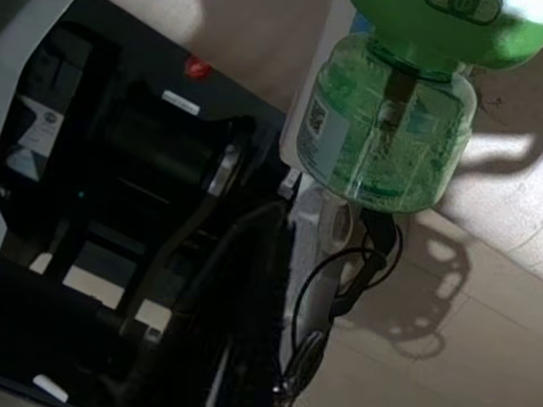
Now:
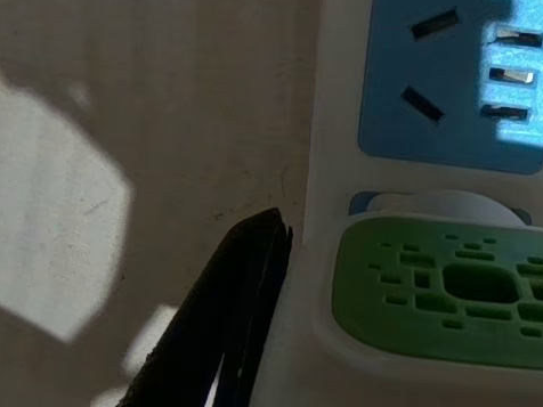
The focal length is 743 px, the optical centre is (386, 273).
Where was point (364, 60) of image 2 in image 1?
out of view
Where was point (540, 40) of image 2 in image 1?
out of view
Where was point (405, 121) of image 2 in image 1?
out of view
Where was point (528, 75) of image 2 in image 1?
out of view
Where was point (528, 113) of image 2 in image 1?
out of view
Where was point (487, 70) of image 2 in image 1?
out of view
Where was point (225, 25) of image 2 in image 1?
out of view
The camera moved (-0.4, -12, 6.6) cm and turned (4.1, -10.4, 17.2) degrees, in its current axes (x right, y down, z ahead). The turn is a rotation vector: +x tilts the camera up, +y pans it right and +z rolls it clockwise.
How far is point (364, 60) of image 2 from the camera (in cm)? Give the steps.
Match in image 1: out of view, so can't triangulate
Estimated depth ≈ 12.6 cm
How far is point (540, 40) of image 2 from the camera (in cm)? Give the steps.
Match in image 1: out of view, so can't triangulate
Estimated depth ≈ 12.2 cm
